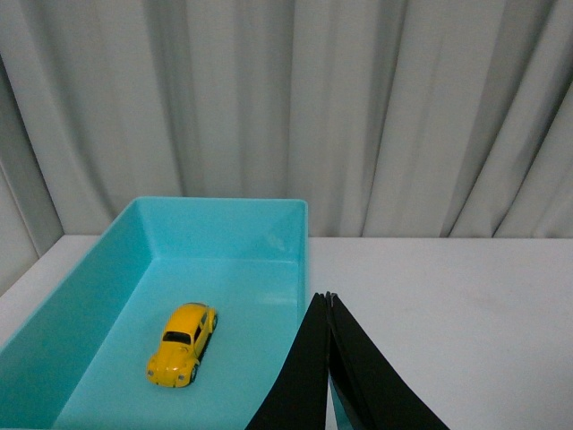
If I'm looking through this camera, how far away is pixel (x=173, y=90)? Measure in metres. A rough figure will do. 0.47 metres
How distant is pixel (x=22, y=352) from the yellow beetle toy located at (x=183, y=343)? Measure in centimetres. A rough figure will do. 14 centimetres
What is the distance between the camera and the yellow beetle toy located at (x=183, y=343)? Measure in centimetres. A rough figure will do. 36 centimetres
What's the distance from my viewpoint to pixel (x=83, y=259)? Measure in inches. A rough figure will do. 15 inches
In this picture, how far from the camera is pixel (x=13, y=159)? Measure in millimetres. 489 millimetres
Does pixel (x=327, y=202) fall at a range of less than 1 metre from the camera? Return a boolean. true
